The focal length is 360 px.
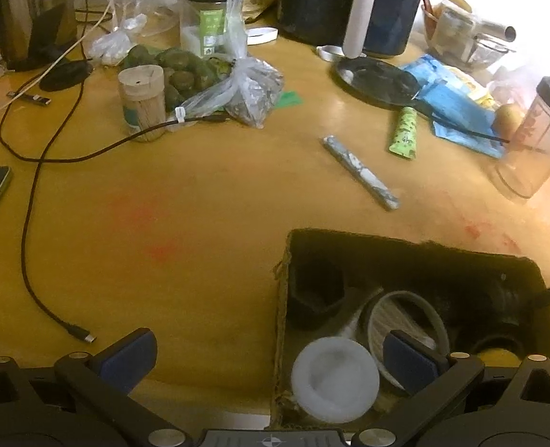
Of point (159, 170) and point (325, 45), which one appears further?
point (325, 45)

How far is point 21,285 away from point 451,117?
550mm

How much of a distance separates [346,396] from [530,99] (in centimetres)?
59.5

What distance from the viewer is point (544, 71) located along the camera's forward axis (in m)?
0.422

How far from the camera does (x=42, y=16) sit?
350 millimetres

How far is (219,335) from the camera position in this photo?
24.9 centimetres

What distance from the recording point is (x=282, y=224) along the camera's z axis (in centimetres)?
31.8

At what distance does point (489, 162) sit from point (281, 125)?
300 mm

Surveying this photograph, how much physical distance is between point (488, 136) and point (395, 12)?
25.3cm

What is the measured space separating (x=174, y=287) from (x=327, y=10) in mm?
489

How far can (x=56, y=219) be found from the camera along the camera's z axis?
29.1cm

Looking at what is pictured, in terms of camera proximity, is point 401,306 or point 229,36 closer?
point 401,306

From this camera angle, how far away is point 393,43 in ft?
1.789

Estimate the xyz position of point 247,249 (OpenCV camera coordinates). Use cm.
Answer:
(-2.3, 2.2, 29.8)

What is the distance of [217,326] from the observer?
0.254 metres

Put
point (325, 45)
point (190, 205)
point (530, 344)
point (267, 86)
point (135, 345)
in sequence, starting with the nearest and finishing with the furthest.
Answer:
point (135, 345) → point (530, 344) → point (190, 205) → point (267, 86) → point (325, 45)

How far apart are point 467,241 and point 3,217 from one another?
480 mm

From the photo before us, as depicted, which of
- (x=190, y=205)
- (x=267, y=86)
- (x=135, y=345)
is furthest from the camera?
(x=267, y=86)

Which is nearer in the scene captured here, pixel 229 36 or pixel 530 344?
pixel 530 344

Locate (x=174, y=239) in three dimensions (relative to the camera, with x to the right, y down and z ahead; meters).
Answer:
(-0.084, 0.012, 0.295)

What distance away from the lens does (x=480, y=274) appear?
25.6 centimetres

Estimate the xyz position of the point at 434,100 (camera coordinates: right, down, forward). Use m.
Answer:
(0.228, -0.182, 0.460)

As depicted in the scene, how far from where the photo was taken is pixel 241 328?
25.5 centimetres
